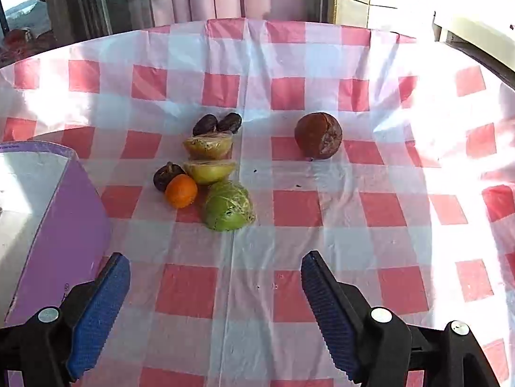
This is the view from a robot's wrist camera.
To guide a person at the camera from the dark fruit @ x=318, y=135 to the small orange @ x=182, y=188, do I say go left or right?
left
If a strip of tape covers one side edge of the picture far enough to hide the dark fruit @ x=318, y=135 but not the small orange @ x=182, y=188, which edge is it on: right or left?
right
